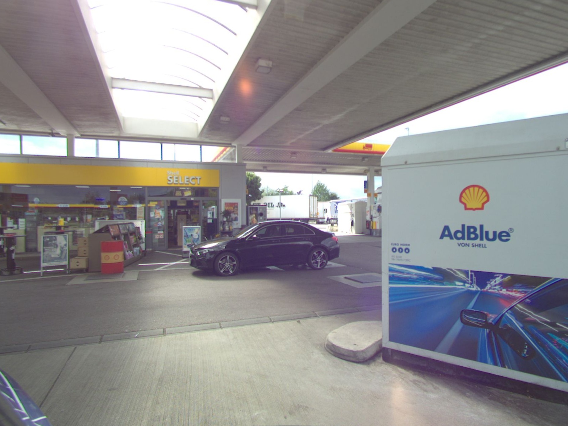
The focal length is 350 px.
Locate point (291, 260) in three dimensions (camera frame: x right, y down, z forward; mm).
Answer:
(223, 1335, 10217)

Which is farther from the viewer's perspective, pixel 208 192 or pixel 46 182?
pixel 208 192

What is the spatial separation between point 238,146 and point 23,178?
351 inches

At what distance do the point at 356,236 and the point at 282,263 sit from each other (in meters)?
16.2

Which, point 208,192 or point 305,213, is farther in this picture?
point 305,213

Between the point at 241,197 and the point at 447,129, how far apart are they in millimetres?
14510

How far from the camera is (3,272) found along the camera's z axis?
34.0ft

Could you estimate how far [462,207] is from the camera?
3187 mm

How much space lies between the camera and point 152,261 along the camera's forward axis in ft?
42.9

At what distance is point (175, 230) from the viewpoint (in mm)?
18951

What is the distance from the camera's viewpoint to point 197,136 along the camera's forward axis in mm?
15707

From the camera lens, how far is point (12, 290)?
8.09 meters

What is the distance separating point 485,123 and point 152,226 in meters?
15.5

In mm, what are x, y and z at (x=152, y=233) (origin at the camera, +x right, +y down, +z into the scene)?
(-5677, 876, 15410)

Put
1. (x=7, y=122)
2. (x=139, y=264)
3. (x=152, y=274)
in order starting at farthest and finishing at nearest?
(x=7, y=122)
(x=139, y=264)
(x=152, y=274)

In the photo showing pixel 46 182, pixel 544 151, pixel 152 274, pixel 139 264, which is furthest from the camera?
pixel 46 182

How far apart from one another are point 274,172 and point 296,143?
11147 mm

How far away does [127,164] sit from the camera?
51.5 feet

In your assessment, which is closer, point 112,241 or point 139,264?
point 112,241

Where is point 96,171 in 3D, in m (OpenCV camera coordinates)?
(-7.94, -1.68, 15.16)

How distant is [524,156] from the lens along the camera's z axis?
289 cm

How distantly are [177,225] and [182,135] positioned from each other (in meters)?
4.76

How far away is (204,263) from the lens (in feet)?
30.9
